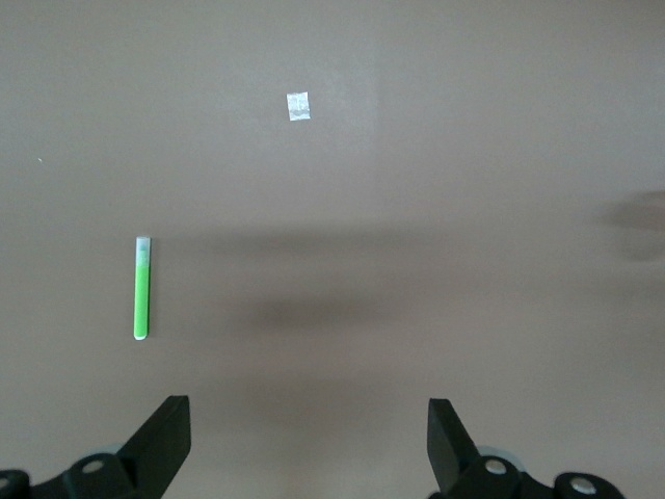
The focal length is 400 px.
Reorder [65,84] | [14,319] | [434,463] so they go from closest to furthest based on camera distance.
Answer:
[434,463]
[65,84]
[14,319]

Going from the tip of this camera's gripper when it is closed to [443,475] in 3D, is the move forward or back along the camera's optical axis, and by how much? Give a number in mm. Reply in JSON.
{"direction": "back", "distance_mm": 36}

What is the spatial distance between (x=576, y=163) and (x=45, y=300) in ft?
2.242

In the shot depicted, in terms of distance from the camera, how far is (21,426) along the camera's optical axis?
537mm

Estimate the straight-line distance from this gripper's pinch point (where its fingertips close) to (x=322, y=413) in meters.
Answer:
0.422

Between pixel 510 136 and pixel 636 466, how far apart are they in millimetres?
530

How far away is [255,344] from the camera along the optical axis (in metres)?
0.527

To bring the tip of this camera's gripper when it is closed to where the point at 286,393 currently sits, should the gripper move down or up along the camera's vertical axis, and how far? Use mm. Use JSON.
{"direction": "down", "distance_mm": 127}

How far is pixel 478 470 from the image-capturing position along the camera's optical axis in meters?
0.103

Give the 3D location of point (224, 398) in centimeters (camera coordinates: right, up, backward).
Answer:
(-15.0, -19.6, -54.3)

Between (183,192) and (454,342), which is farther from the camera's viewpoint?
(454,342)

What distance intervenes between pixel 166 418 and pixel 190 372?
438 mm

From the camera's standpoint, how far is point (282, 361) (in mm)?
534

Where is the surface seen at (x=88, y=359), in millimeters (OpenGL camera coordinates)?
(-322, -137, -520)

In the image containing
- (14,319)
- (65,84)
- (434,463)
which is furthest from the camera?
(14,319)

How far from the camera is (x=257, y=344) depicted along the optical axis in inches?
20.77

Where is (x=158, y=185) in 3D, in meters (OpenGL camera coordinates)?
(-0.210, 0.081, -0.476)

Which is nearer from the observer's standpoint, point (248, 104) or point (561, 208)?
point (248, 104)

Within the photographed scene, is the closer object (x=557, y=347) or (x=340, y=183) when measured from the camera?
(x=340, y=183)

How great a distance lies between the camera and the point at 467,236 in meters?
0.508

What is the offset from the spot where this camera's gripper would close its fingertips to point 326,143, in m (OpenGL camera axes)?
(0.000, 0.192, -0.310)

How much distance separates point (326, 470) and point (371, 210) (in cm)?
37.8

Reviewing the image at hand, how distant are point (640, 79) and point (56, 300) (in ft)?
2.498

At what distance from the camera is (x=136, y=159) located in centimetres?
46.8

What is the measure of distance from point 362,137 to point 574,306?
1.186ft

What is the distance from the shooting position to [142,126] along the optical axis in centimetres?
46.0

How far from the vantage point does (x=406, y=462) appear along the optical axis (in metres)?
0.580
